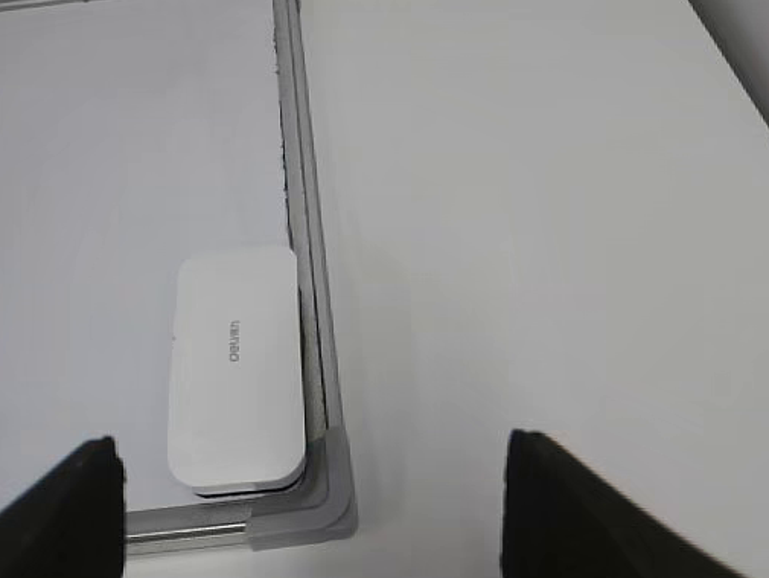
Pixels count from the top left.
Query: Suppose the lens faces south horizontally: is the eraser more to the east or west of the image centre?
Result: east
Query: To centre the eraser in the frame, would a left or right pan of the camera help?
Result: left
